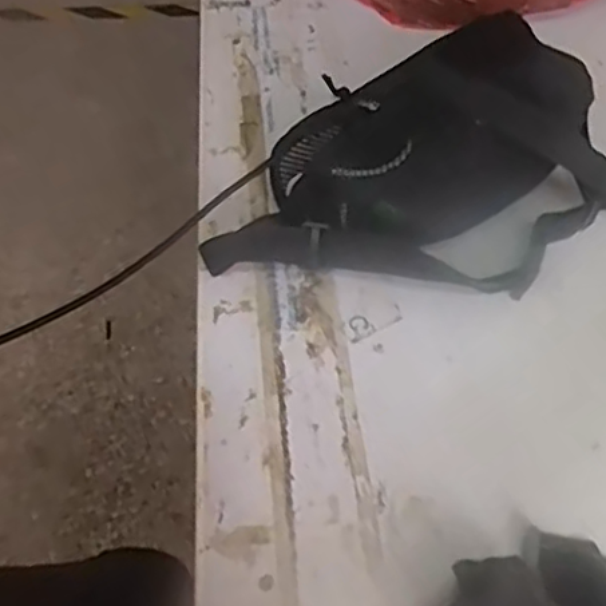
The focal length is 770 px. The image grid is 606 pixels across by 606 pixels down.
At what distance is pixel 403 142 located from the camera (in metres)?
0.513

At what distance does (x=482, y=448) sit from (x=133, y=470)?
35.85 inches

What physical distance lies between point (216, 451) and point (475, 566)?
0.491 ft

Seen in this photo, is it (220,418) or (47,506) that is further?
(47,506)

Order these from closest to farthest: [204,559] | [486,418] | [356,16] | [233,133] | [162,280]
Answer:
[204,559]
[486,418]
[233,133]
[356,16]
[162,280]

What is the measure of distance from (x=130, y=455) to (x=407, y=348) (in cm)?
88.6

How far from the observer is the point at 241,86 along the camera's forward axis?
25.53 inches

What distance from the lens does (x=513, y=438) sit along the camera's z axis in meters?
0.478

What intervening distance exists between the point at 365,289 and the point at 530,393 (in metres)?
0.119

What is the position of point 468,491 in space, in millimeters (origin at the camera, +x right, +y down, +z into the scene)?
(89, 100, 459)

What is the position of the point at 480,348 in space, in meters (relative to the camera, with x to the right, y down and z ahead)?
(0.110, 0.025, 0.510)

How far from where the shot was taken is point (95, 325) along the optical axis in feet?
4.694

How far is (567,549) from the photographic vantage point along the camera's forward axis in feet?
1.458

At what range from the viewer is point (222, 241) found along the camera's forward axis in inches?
20.54

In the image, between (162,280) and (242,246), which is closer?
(242,246)

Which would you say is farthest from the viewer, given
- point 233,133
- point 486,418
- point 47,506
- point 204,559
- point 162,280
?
point 162,280

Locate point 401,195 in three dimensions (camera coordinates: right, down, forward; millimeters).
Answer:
(65, -74, 520)

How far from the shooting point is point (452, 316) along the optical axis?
521mm

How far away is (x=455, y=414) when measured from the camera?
0.485m

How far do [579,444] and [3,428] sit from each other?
3.521 ft

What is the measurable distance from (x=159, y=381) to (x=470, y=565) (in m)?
1.004

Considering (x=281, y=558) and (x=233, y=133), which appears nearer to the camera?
(x=281, y=558)

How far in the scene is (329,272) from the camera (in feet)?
1.757
